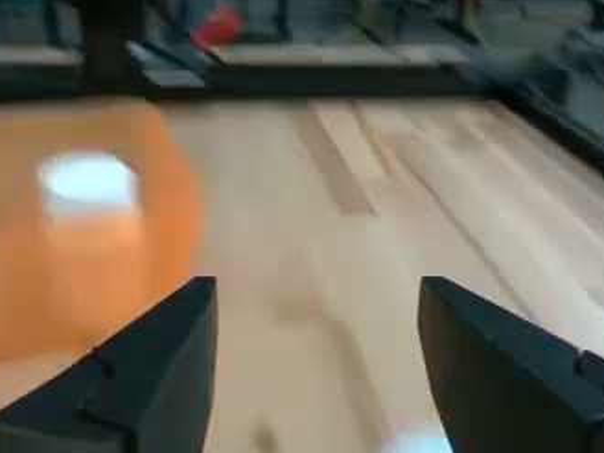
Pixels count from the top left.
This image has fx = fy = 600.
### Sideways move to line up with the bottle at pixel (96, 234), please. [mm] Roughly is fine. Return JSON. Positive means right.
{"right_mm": -81}

